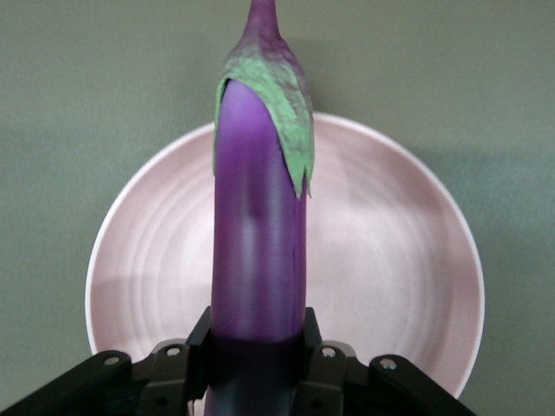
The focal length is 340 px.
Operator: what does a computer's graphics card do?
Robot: it handles the work of drawing images and video for the screen.
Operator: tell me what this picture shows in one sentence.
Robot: a purple eggplant with a green cap is between the black jaws of a gripper, above a round pale pink plate on a grey-green surface.
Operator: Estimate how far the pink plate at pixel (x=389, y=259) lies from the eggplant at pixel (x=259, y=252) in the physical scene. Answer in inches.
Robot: 4.3 inches
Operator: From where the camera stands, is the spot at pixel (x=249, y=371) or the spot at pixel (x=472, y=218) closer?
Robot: the spot at pixel (x=249, y=371)
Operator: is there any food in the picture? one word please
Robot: yes
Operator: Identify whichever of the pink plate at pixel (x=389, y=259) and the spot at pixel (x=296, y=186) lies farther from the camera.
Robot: the pink plate at pixel (x=389, y=259)
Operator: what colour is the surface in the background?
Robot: it's a greyish green.
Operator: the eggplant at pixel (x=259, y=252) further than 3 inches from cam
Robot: yes
